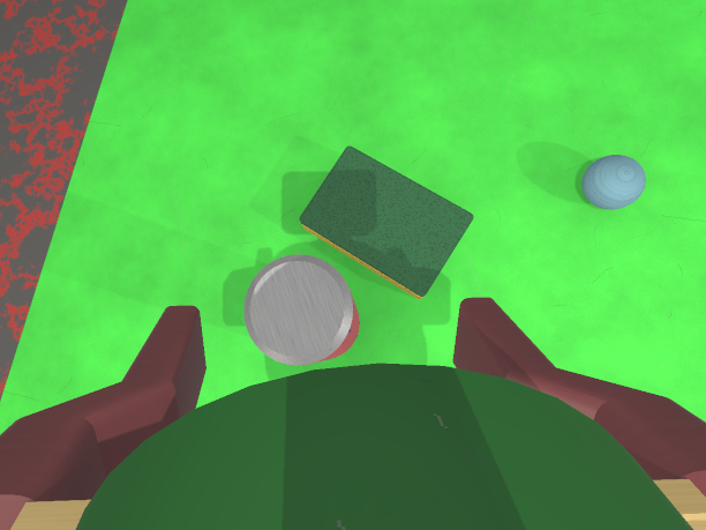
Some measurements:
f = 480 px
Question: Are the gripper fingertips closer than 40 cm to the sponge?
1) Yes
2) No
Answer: 1)

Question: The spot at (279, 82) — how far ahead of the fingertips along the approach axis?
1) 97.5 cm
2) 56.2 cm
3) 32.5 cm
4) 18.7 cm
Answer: 3)

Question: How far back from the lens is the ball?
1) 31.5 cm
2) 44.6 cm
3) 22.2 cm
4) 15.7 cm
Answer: 1)

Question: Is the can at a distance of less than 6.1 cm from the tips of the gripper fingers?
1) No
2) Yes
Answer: 1)

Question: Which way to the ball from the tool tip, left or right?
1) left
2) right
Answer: 2)

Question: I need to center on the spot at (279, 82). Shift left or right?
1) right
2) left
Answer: 2)

